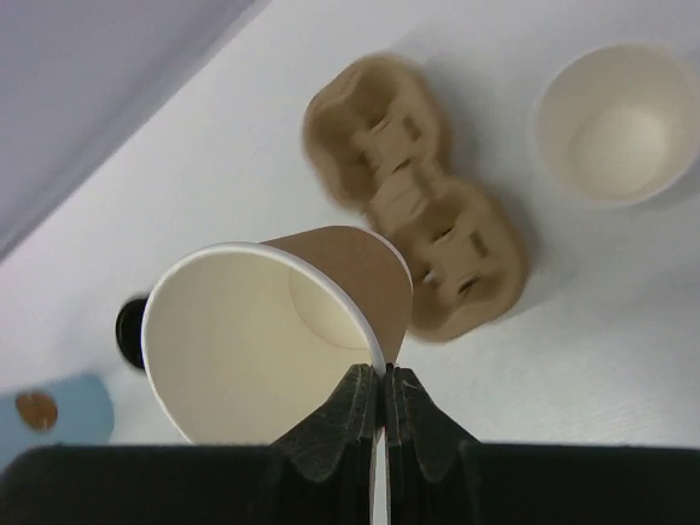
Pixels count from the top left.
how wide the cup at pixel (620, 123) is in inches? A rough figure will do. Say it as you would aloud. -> Four inches.
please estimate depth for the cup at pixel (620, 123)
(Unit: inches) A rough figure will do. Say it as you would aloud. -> Thirteen inches.
